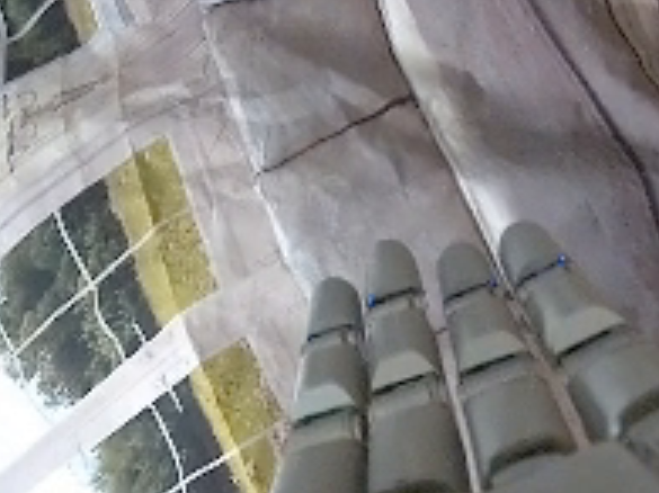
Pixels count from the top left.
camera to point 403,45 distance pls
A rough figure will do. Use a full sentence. Seen from the camera, point 403,45 lies at a depth of 0.66 m.
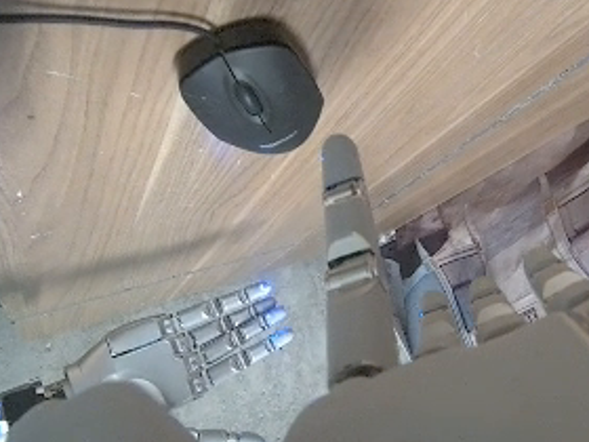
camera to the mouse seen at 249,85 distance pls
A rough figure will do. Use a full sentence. Seen from the camera, the mouse seen at 249,85 lies at a depth of 0.23 m.
